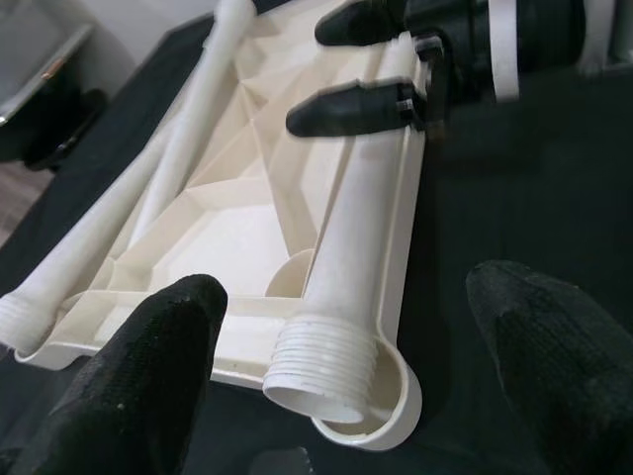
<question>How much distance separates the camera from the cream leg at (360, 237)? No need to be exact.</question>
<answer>~23 cm</answer>
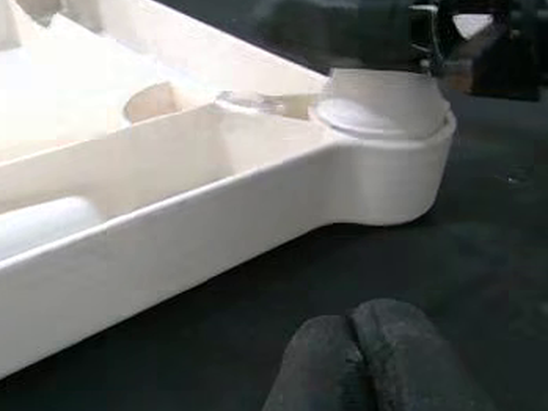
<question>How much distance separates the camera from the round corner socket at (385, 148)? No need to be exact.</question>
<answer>~23 cm</answer>
